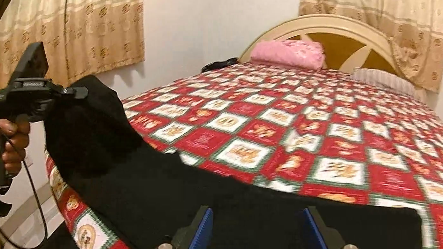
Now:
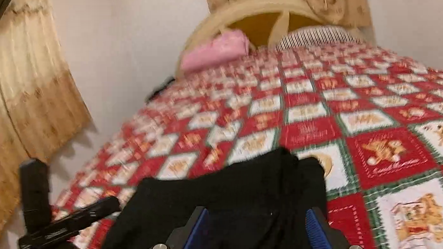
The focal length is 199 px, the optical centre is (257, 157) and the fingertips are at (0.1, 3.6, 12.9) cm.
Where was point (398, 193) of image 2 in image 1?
out of view
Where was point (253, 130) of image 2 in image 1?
[336, 154]
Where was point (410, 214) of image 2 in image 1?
out of view
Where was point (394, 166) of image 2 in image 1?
out of view
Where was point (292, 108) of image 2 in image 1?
[372, 148]
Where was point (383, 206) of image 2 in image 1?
out of view
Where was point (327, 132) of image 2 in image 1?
[413, 191]
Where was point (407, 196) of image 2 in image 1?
out of view
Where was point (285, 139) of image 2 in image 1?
[376, 180]
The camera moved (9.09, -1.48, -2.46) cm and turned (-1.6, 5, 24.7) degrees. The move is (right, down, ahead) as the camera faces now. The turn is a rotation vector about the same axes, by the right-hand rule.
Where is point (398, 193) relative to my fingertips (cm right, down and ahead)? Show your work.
Match in image 1: out of view, so can't triangulate
Estimated depth ≈ 13.5 cm
Right of the camera ≈ 11.9 cm
Down from the camera ≈ 3.1 cm
From the fingertips = (right, down, depth) − fingertips = (11.9, 3.1, 13.5) − (0.1, 3.6, 12.9) = (11.8, -0.5, 0.6) cm
Would the fingertips close on that exact spot? no
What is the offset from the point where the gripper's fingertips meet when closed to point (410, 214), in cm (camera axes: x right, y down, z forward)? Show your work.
Match in image 1: out of view, so can't triangulate
Estimated depth ≈ 11.5 cm
Right of the camera ≈ 11.9 cm
Down from the camera ≈ 4.4 cm
From the fingertips = (right, down, depth) − fingertips = (11.9, 4.4, 11.5) − (0.1, 3.6, 12.9) = (11.8, 0.8, -1.4) cm
Would the fingertips close on that exact spot? no
